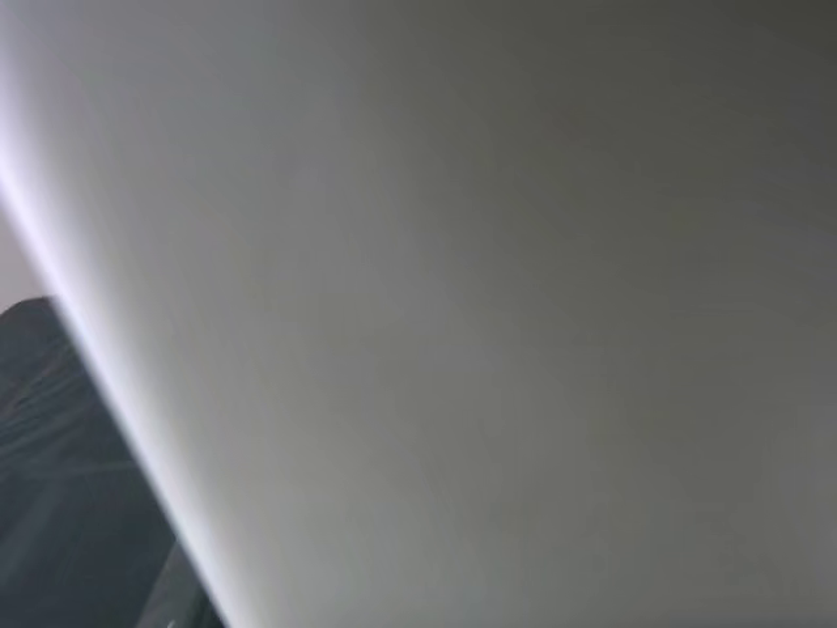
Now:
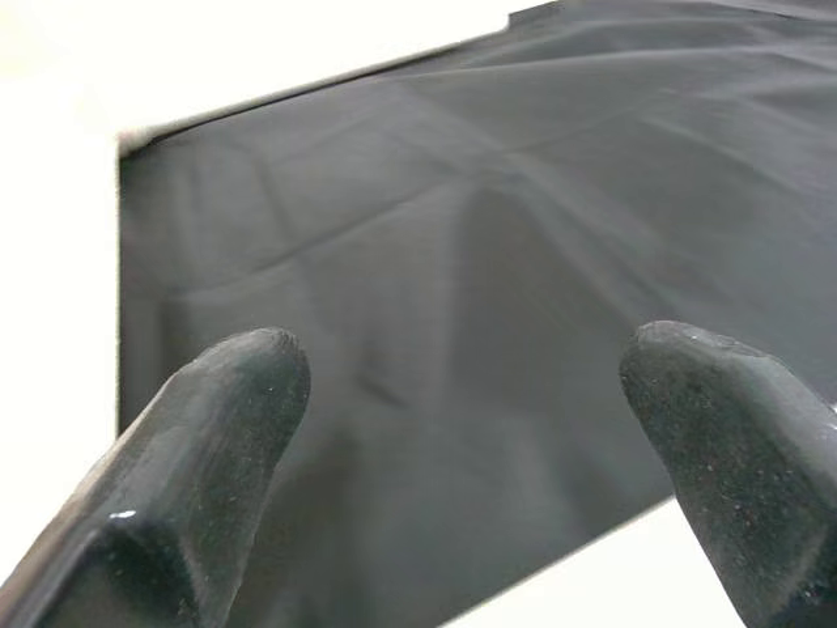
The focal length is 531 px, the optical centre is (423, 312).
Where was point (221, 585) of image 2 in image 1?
on the gripper
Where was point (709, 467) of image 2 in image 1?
on the gripper
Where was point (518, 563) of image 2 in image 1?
out of view
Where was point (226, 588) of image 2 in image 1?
on the gripper
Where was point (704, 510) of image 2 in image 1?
on the gripper
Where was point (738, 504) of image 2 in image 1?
on the gripper
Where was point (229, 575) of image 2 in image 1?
on the gripper
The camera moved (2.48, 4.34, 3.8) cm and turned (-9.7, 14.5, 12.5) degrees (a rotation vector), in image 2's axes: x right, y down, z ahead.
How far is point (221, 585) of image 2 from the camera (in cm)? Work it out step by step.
Match in image 1: it moves with the camera, so can't triangulate
Depth ≈ 6.7 cm
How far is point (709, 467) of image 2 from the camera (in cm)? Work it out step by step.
Match in image 1: it moves with the camera, so can't triangulate
Depth ≈ 7.5 cm
